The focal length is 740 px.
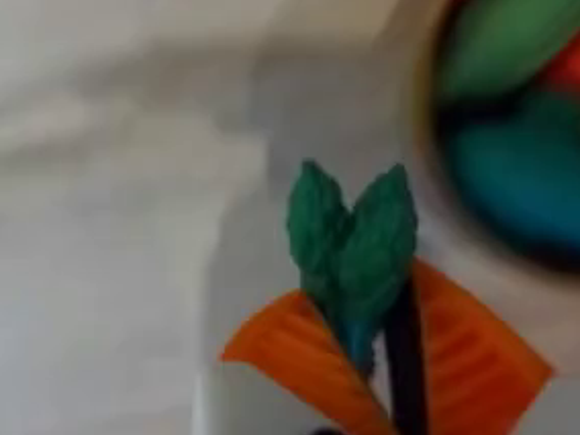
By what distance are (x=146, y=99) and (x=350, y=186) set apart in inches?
4.12

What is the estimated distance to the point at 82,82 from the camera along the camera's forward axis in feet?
1.142

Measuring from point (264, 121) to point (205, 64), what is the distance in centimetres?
3.8

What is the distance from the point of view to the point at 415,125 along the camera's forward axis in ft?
0.869

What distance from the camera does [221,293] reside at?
14.12 inches

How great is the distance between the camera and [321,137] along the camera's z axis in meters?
0.357

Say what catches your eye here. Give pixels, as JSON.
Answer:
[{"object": "vegetable", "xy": [352, 248]}]

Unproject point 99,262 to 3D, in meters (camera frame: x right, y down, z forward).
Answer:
(-0.093, 0.022, 0.354)

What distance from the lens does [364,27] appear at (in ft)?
1.163

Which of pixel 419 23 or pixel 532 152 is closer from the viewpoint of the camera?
pixel 532 152

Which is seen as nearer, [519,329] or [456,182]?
[456,182]

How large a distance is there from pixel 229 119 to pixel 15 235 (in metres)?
0.119

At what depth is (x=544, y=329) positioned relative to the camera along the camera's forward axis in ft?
1.209

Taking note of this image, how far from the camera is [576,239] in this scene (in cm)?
27.1

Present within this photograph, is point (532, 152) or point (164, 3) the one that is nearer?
point (532, 152)

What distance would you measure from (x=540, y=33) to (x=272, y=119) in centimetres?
12.2

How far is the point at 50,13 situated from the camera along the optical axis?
0.345 meters

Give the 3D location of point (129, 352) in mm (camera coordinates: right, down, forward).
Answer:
(-79, 67, 357)
